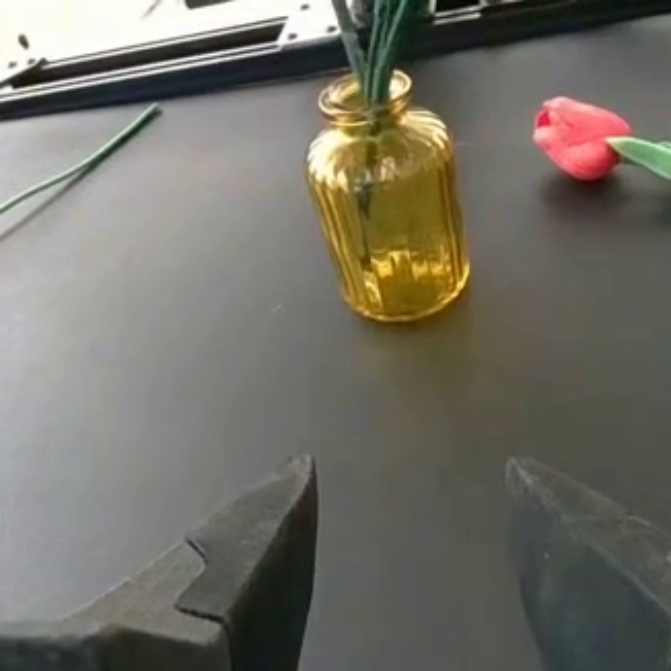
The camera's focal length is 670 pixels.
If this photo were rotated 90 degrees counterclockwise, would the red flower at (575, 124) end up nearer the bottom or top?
Top.
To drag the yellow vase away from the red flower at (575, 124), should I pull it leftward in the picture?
Yes.
